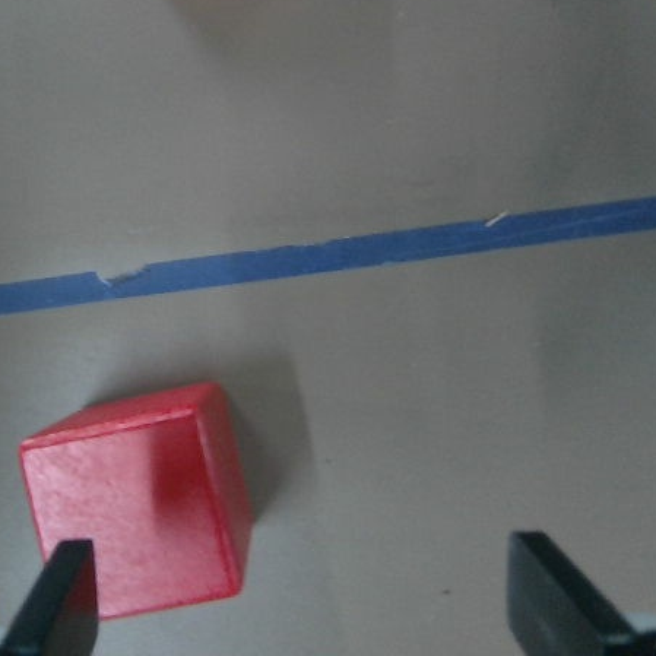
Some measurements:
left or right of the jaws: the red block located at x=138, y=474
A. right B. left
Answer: B
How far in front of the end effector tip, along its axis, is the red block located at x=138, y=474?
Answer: 10 mm.
